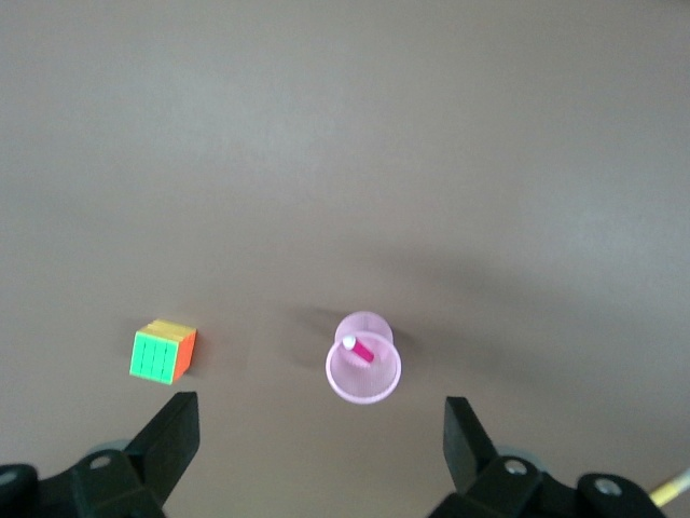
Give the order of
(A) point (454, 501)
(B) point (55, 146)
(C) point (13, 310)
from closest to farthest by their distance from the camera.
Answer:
(A) point (454, 501) → (B) point (55, 146) → (C) point (13, 310)

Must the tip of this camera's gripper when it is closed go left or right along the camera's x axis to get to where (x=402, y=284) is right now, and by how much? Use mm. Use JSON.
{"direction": "right", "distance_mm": 86}

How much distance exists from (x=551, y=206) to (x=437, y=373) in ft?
0.908

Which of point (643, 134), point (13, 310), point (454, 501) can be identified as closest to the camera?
point (454, 501)

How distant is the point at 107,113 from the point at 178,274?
0.237m

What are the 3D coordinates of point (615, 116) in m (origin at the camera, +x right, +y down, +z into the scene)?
(0.342, -0.189, 0.531)

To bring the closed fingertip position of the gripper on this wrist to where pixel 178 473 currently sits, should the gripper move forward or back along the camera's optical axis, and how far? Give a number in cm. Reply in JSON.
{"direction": "back", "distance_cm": 3.2}

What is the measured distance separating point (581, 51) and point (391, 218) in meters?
0.316

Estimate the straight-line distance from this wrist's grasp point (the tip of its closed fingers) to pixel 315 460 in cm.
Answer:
51.9

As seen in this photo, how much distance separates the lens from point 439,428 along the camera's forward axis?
609 millimetres

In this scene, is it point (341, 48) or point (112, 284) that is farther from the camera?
point (112, 284)

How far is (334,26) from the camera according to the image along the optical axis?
53.1cm

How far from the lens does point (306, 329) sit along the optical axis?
59.5 centimetres

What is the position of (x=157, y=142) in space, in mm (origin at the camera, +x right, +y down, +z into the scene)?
(-258, -164, 565)

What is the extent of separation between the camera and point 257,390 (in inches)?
24.15

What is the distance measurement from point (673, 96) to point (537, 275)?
277 mm

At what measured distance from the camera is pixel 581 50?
0.521 m

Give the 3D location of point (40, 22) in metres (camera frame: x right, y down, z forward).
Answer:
(-0.405, -0.318, 0.548)

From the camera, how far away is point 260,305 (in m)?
0.593

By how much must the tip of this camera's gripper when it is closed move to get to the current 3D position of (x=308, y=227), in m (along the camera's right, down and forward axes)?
(-0.043, -0.112, 0.408)

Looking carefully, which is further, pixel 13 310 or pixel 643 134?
pixel 13 310

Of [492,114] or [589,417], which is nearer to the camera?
[492,114]

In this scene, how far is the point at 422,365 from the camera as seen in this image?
0.595 metres

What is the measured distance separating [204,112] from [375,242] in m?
0.288

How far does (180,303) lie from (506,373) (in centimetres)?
47.5

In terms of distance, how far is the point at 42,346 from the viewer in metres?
0.619

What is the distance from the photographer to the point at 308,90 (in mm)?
545
